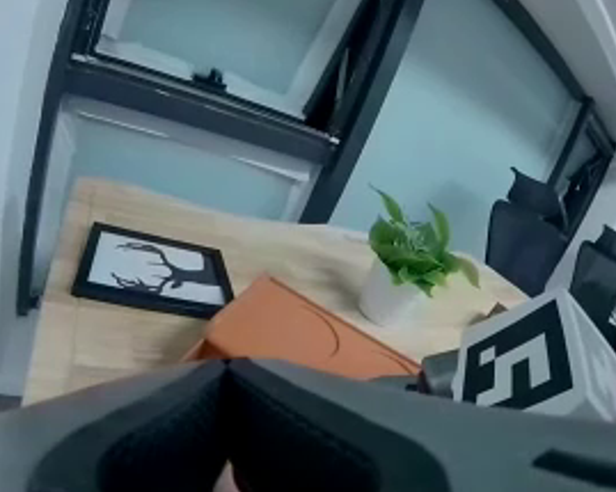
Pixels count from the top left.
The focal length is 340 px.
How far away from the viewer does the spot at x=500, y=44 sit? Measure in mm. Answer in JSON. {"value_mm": 1351}
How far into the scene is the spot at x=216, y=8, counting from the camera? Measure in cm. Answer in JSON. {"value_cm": 87.5}
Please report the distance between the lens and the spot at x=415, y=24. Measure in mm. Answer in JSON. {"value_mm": 1106}
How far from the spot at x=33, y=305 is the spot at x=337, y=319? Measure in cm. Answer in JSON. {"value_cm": 106.9}
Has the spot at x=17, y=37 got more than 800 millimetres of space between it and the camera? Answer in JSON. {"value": false}
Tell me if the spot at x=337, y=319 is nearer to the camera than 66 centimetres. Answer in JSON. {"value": true}
